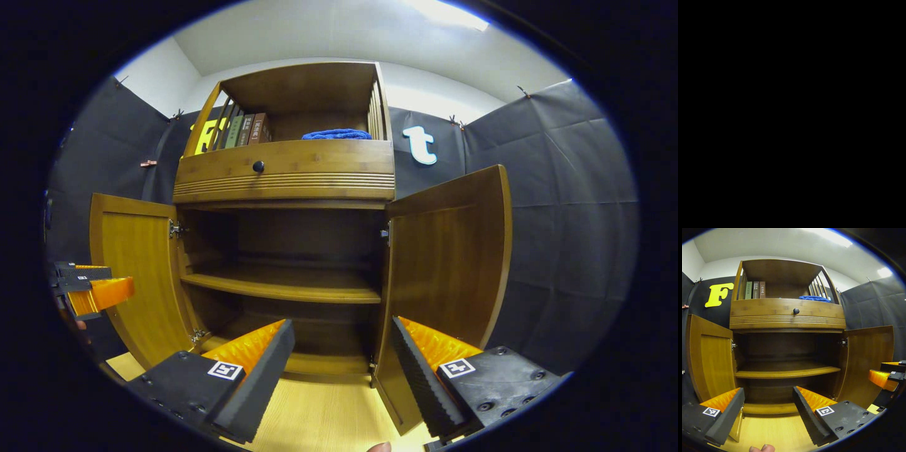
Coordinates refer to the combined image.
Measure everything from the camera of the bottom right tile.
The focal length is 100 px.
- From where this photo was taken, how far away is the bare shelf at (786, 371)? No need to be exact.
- ~50 centimetres
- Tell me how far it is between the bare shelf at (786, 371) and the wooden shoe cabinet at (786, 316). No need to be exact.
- ~31 centimetres
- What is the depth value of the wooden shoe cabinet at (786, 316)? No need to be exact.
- ~42 centimetres
